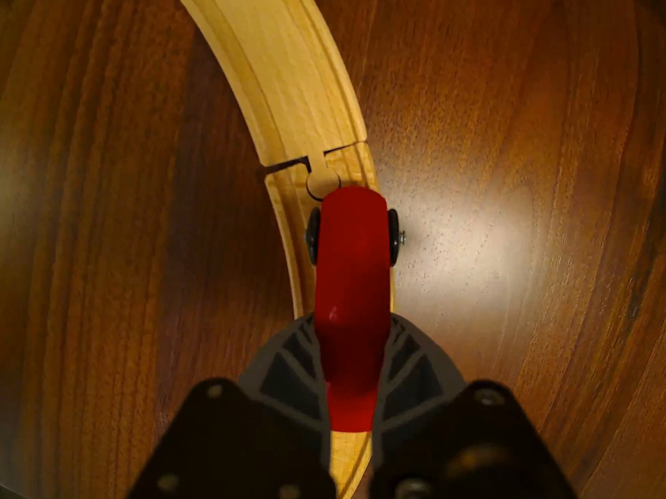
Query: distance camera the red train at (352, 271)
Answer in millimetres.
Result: Approximately 108 millimetres.
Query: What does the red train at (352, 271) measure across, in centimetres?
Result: Approximately 2.3 centimetres.
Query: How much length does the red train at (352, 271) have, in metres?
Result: Approximately 0.081 metres.
